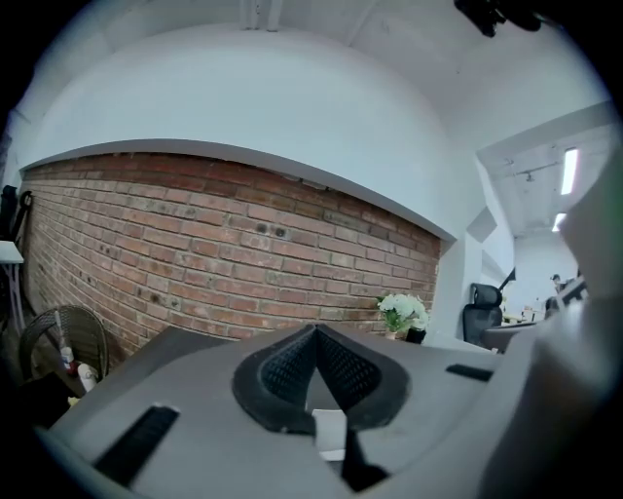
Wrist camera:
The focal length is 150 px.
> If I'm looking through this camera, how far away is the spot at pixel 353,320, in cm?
61.7 centimetres
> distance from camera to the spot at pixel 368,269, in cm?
65.1 centimetres
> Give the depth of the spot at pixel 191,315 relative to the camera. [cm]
43.1 centimetres
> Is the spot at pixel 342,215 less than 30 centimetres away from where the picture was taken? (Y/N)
N
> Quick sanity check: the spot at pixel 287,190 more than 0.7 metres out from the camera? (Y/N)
N
